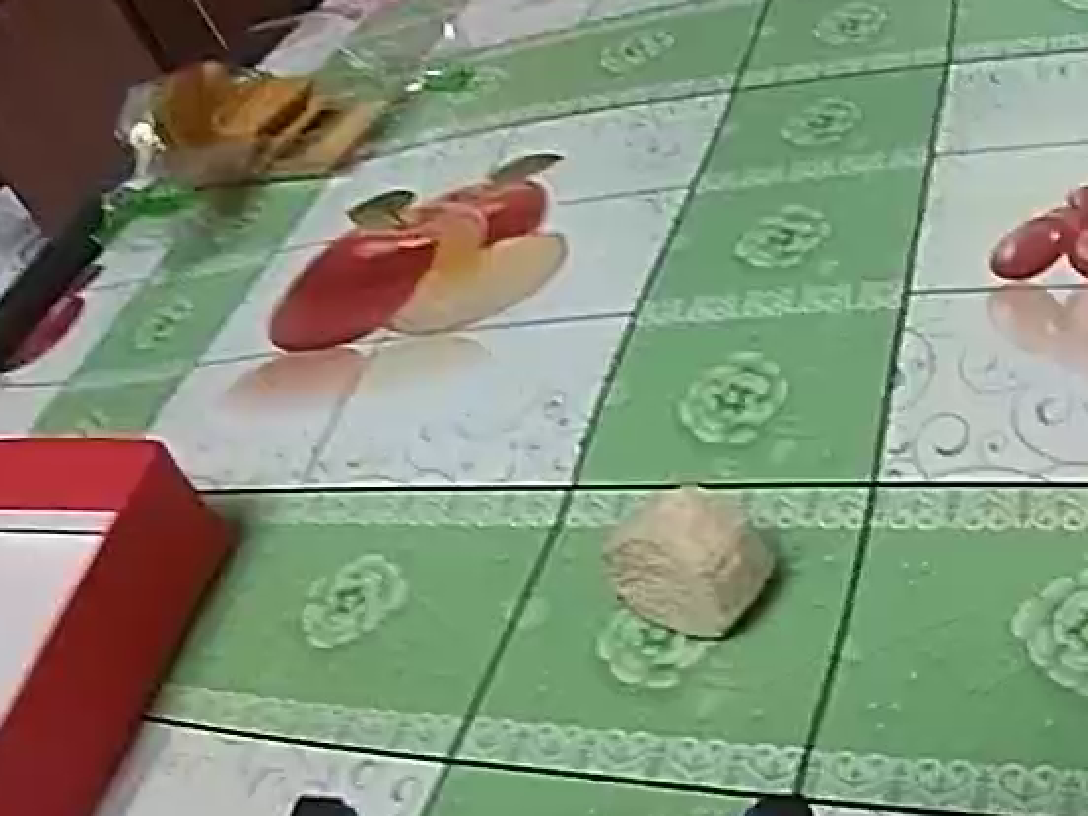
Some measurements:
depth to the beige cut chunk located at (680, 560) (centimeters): 17.9
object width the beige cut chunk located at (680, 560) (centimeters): 2.2
